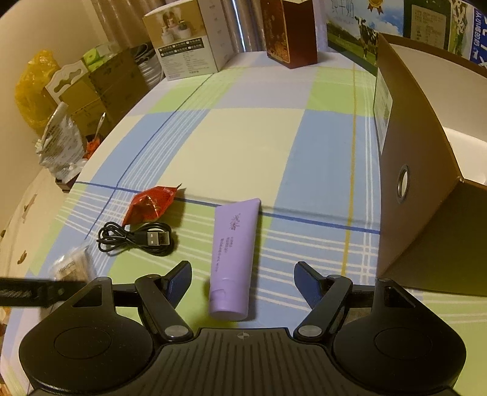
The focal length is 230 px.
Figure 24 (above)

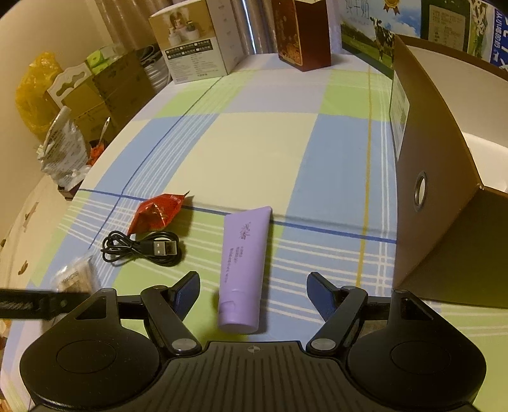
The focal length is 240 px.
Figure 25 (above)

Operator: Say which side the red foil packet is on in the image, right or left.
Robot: Left.
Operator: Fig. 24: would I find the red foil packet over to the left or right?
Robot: Left.
